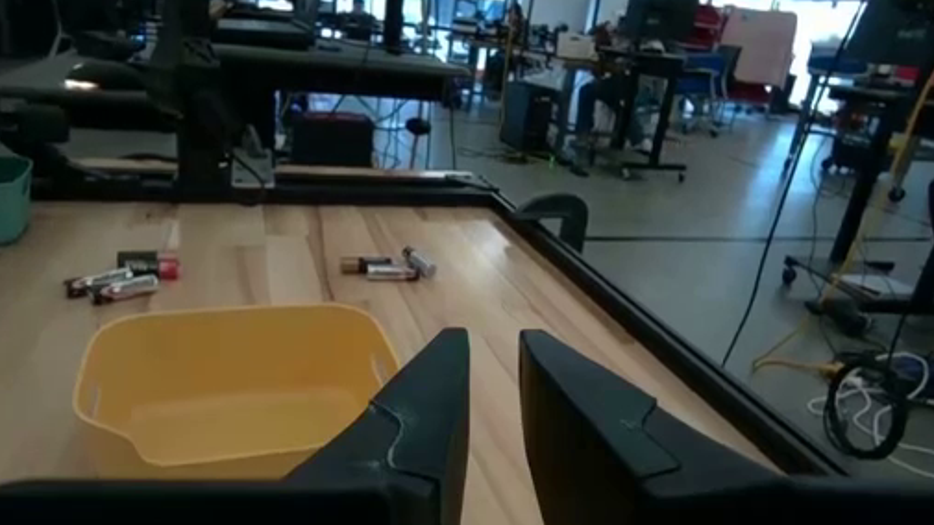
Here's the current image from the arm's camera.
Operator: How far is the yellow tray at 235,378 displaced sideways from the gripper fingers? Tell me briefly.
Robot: About 13.3 cm to the left.
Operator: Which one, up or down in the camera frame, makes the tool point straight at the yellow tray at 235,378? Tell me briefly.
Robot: Down, in its own frame.
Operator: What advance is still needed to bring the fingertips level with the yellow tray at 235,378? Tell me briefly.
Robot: About 22.6 cm.
